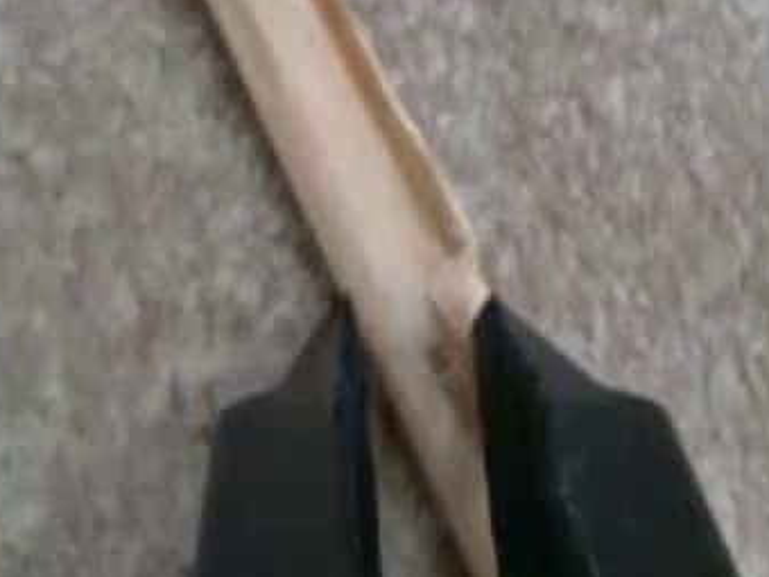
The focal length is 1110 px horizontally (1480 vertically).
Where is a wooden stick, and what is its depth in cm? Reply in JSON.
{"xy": [392, 229], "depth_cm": 14.3}
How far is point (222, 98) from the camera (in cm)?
14.8
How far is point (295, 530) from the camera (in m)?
0.096
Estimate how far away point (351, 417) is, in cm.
11.1
